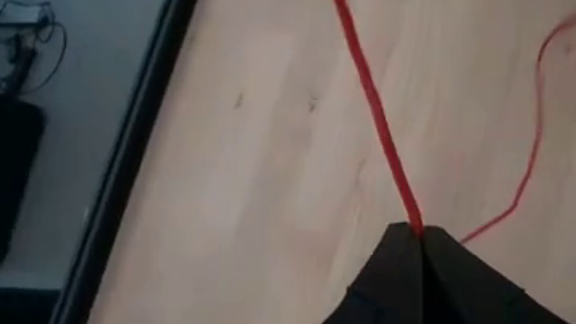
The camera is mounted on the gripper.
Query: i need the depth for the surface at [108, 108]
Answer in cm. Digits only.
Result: 192.4
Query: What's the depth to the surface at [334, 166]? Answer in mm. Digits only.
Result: 352
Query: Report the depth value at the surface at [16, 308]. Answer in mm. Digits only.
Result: 925
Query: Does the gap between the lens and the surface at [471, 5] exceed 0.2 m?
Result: yes
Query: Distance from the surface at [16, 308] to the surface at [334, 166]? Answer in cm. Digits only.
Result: 77.4
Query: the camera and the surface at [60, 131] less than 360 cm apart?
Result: yes
